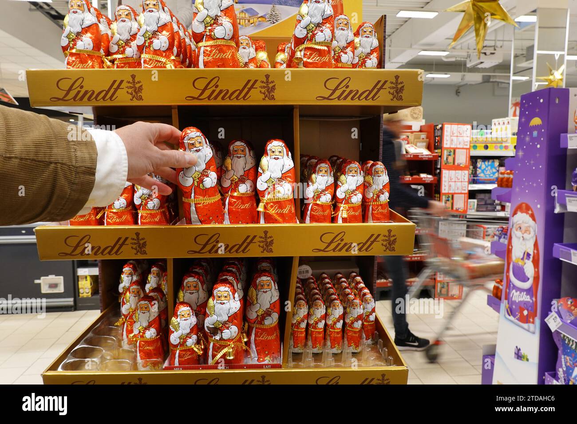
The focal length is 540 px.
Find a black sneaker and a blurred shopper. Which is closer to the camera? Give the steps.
Black sneaker: at (411, 343), depth ~ 391.9 cm
Blurred shopper: at (398, 203), depth ~ 353.2 cm
Compare the depths: 353.2 < 391.9
Closer to the camera: blurred shopper
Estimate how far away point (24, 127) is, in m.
1.430
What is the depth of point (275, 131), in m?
2.434
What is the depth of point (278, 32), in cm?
255.3
